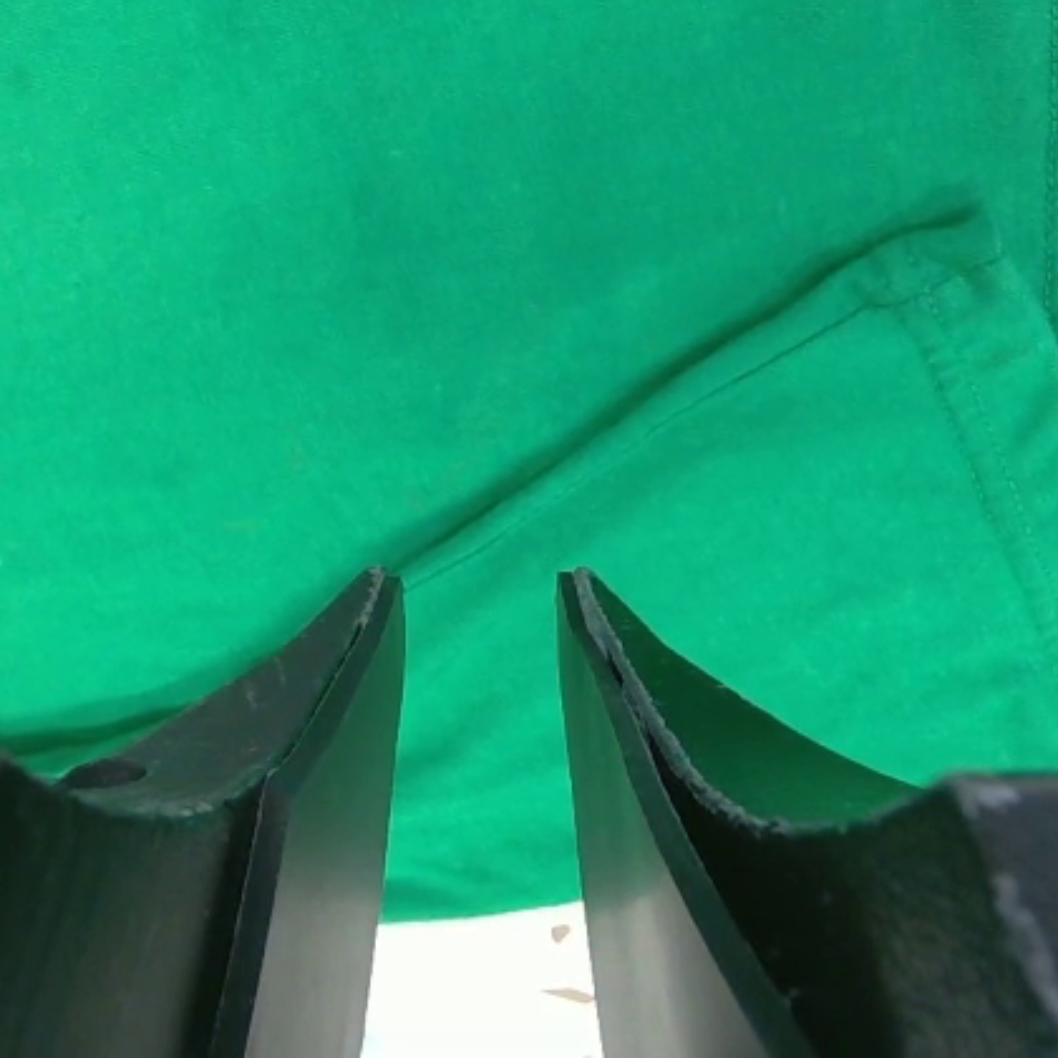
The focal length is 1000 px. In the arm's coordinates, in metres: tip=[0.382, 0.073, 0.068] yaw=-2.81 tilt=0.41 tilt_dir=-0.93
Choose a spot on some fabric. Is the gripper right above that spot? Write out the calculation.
Fabric: pixel (177, 238)
Spot straight below the gripper: (516, 423)
Offset right in the image ≈ -0.066 m
Offset up in the image ≈ 0.036 m
Image right, in the arm's axes = (cos(yaw), sin(yaw)) = (cos(-2.81), sin(-2.81)) = (-0.946, -0.326)
Image up, in the arm's axes = (-sin(yaw), cos(yaw)) = (0.326, -0.946)
Move = offset right × image right + offset up × image up = -0.066 × (-0.946, -0.326) + 0.036 × (0.326, -0.946) = (0.074, -0.013) m
Target = tip + move = (0.382, 0.073) + (0.074, -0.013) = (0.456, 0.060) m
Length of the move = √(0.074² + (-0.013)²) = 0.075 m
Lined up (within 0.02 m)? 0.075 ≥ 0.02, so no
